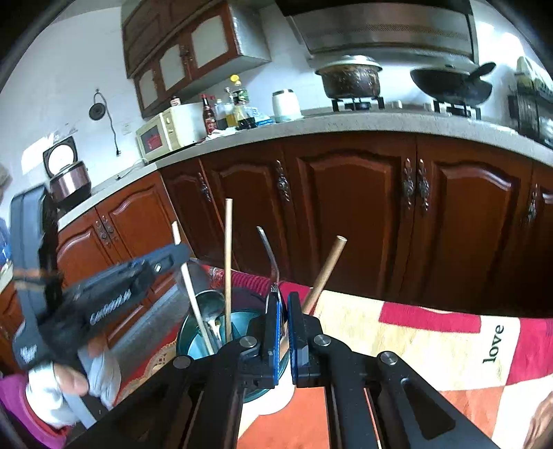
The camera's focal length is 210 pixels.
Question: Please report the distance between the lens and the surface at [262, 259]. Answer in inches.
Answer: 39.0 in

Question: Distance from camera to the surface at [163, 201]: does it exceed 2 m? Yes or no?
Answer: no

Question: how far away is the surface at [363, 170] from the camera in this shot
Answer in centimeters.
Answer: 53.5 cm

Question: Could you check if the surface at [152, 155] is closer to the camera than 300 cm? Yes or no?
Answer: yes

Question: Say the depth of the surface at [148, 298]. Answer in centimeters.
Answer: 107.4 cm

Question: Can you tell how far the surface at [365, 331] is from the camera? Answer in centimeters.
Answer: 25.7 cm

